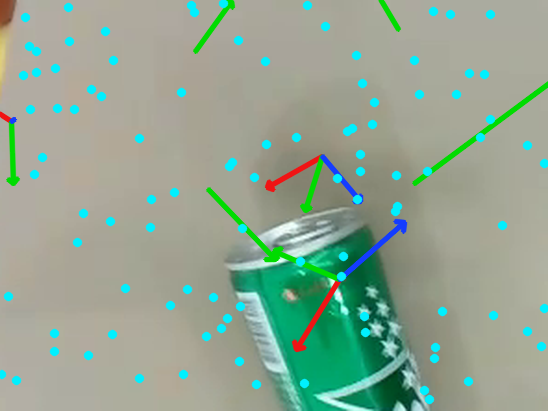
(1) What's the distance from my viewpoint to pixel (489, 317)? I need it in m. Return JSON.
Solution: {"value_m": 0.247}
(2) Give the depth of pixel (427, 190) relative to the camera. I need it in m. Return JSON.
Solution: {"value_m": 0.245}
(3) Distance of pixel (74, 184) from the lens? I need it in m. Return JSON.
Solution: {"value_m": 0.301}
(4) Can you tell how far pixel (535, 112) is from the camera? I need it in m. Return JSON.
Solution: {"value_m": 0.226}
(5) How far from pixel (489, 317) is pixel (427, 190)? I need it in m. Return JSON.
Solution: {"value_m": 0.056}
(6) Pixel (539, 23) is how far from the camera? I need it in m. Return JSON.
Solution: {"value_m": 0.219}
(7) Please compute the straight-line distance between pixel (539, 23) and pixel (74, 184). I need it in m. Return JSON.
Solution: {"value_m": 0.208}
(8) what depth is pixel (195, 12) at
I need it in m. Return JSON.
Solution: {"value_m": 0.263}
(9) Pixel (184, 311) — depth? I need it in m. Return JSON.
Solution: {"value_m": 0.294}
